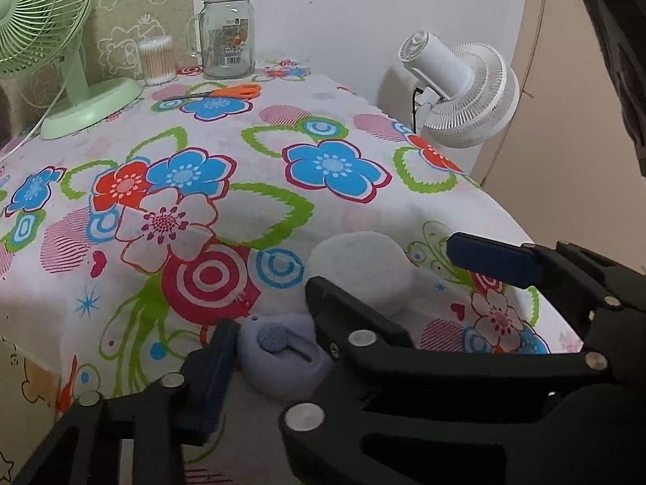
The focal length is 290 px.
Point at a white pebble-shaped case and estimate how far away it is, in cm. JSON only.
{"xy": [357, 270], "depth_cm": 12.9}
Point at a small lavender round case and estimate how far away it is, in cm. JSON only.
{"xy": [282, 359], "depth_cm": 10.6}
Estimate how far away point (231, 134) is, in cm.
24.0
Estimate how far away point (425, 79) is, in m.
0.470
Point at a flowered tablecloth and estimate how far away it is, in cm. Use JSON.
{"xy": [329, 169], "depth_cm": 20.8}
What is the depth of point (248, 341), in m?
0.112
